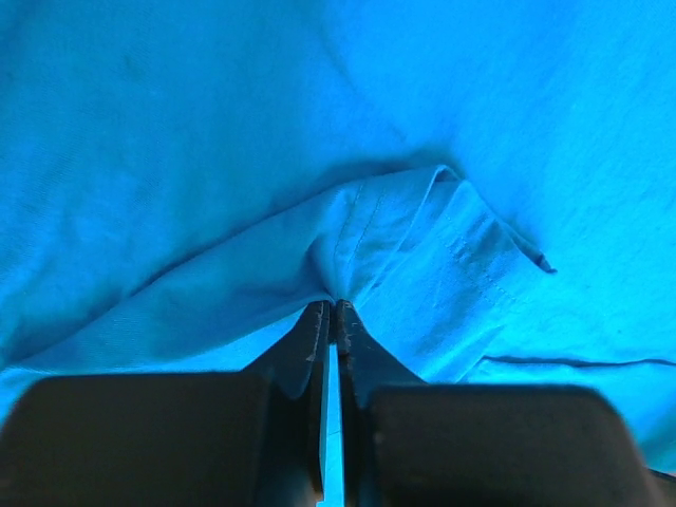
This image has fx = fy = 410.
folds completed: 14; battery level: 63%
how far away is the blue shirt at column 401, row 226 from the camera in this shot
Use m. 0.143 meters.
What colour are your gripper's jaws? Black or very dark grey
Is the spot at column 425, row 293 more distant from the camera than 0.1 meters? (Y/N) Y.
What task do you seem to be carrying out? I seem to be gripping a piece of fabric, perhaps to fold or move it.
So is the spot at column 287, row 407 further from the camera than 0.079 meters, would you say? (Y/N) N.
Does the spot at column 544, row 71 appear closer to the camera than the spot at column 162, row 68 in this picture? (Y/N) N.
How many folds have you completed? 14 folds
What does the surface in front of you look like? It is covered in soft, blue-looking fabric.
